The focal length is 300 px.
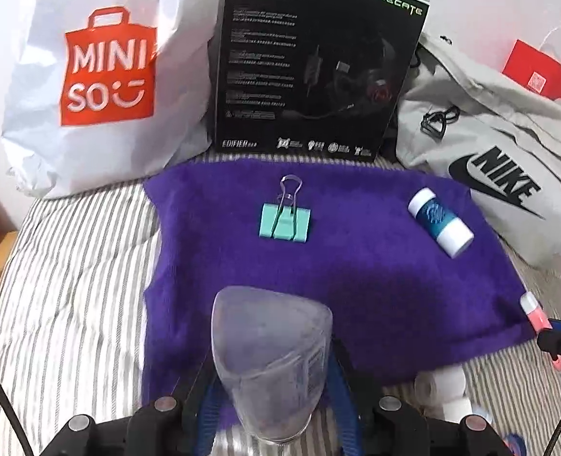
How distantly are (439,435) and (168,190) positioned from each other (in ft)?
0.822

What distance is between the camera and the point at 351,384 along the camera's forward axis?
7.9cm

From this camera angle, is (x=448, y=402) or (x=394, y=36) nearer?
(x=448, y=402)

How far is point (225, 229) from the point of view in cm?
25.4

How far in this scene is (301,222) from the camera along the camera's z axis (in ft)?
0.850

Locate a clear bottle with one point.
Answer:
[272,362]

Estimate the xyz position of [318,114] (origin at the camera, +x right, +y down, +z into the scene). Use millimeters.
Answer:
(44, -134, 327)

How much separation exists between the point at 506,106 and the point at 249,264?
1.231 feet

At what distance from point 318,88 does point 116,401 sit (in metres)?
0.345

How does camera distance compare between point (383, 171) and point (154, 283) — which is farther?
point (383, 171)

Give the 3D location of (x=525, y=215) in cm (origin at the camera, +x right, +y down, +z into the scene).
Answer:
(31.2, -3.0, 28.5)

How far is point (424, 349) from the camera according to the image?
0.670 feet

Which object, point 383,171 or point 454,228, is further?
point 383,171

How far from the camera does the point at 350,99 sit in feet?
1.038

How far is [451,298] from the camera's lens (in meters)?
0.244

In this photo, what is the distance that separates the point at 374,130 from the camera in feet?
1.151

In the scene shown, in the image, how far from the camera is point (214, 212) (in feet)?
0.852

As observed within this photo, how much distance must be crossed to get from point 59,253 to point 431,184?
410mm
